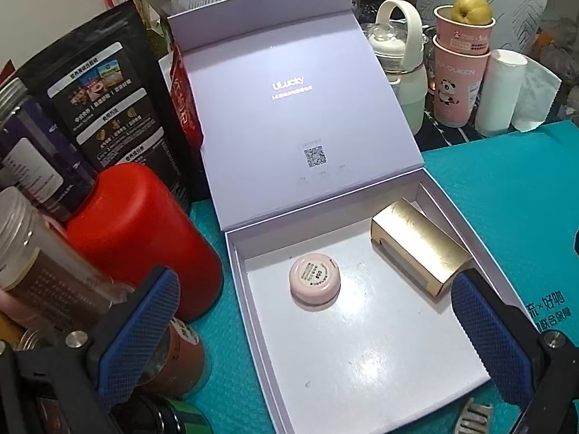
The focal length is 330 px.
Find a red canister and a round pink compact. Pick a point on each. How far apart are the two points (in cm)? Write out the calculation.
Red canister: pixel (130, 227), depth ≈ 21.6 cm
Round pink compact: pixel (314, 276), depth ≈ 30.4 cm
Offset across the image ≈ 14.9 cm
Depth offset = 30.4 − 21.6 = 8.8 cm
Distance = √(offset across the image² + depth offset²) = √(14.9² + 8.8²) = 17.3 cm
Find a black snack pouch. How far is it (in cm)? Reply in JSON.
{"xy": [97, 80], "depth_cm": 25.6}
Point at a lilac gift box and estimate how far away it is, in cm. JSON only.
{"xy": [308, 142], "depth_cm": 33.7}
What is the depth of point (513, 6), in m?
0.512
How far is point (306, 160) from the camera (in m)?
0.333
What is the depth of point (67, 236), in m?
0.211
